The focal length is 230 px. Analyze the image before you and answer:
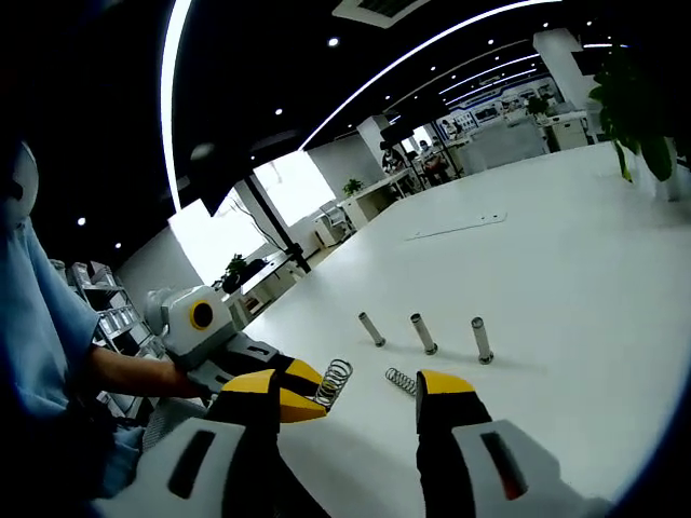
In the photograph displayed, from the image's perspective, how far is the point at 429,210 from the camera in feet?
2.525

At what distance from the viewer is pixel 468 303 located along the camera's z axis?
28.3 centimetres

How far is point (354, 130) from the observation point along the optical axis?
17.789 ft

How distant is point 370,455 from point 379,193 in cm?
429.3

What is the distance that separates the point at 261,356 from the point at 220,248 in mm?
4568

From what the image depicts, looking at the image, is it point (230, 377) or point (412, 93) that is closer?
point (230, 377)

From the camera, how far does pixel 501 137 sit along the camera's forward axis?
0.714m

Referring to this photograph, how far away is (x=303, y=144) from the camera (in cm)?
484.1

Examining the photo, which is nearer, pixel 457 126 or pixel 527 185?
pixel 527 185

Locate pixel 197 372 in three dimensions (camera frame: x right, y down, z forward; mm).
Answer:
(-138, 95, 156)

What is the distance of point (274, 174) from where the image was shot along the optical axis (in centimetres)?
471.7

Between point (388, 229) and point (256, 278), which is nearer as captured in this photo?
point (388, 229)

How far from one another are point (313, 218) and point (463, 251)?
5.005 metres

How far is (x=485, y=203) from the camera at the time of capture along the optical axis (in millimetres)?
541

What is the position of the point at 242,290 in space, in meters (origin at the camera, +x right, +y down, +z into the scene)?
(-0.517, 0.112, 1.014)

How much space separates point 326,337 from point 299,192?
200.05 inches

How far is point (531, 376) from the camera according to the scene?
5.54 inches
